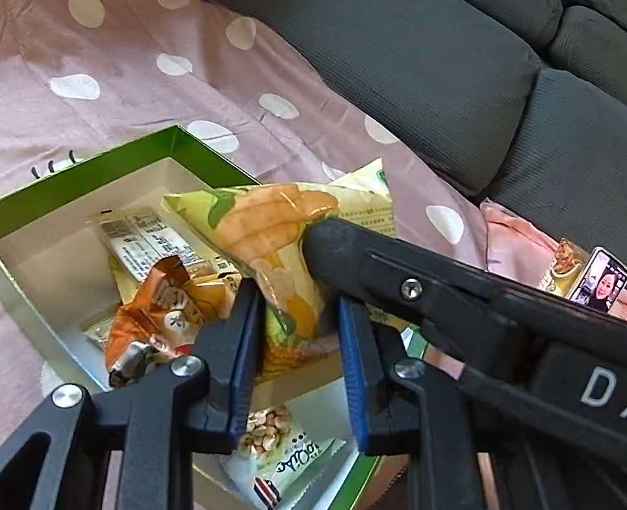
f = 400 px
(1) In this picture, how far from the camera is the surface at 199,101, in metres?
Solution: Estimated at 0.513 metres.
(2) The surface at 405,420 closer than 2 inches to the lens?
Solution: no
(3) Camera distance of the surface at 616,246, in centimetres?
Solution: 63.5 centimetres from the camera.
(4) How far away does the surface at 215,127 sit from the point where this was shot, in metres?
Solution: The surface at 215,127 sits about 0.488 metres away.
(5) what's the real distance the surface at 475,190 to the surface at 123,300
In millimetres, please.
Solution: Close to 666 millimetres.
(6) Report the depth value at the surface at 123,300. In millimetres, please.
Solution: Estimated at 246 millimetres.
